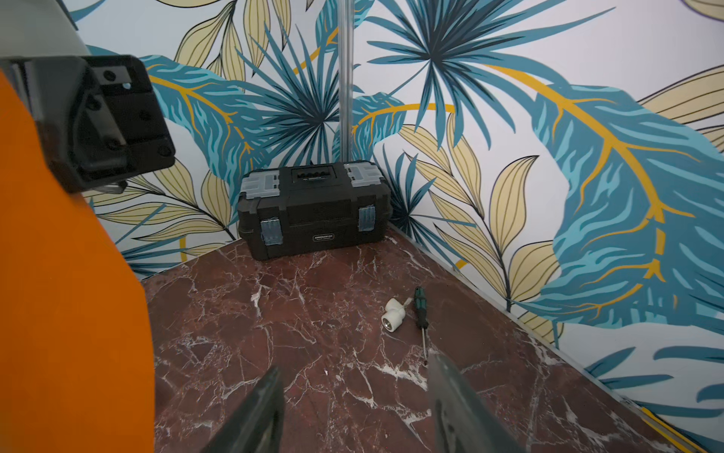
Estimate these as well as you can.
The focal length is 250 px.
At what distance from the camera does the spot at pixel [210, 133] appear? I need it in millimeters. Roughly is fine. Number only.
665
How far does the camera sit from the spot at pixel [215, 282]? I need it in millimeters. Roughly is fine. Number only.
666
Is the spot at pixel [640, 194] in front of the spot at pixel [580, 321], as seen from the camera?
yes
Of the spot at pixel [243, 410] and the spot at pixel [600, 75], which one is farther from the camera?
spot at pixel [600, 75]
Guess how far the spot at pixel [656, 212] is from the lens. I need it in millimeters. Roughly is fine. Number only.
389
In three-dimensional space, how far apart are the spot at pixel [243, 410] and the spot at pixel [656, 212]? I need it in millimeters. Roughly is fine. Number only.
591
